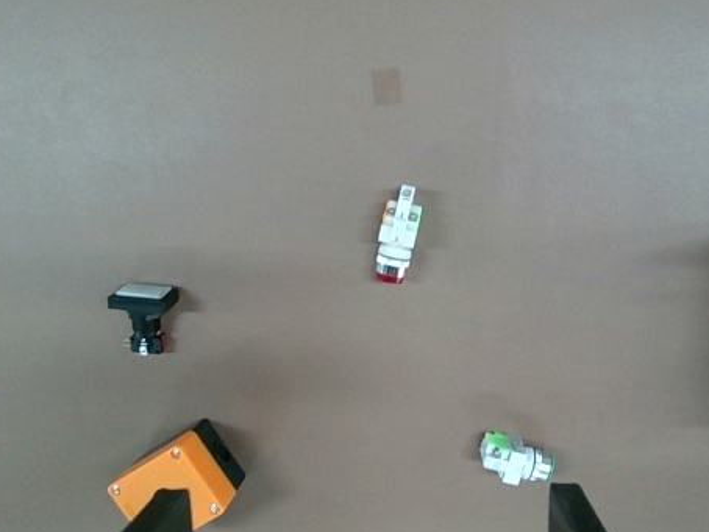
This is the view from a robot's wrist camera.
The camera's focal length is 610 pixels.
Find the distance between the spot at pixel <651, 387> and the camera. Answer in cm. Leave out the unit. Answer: 52.4
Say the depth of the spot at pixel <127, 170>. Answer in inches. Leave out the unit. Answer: 21.9
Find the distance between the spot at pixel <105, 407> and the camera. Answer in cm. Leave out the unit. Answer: 59.4
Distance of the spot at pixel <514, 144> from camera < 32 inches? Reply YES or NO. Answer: YES
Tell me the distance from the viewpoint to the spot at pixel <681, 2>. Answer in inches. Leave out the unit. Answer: 18.7
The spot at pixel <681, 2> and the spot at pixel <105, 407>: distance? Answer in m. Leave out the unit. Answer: 0.627
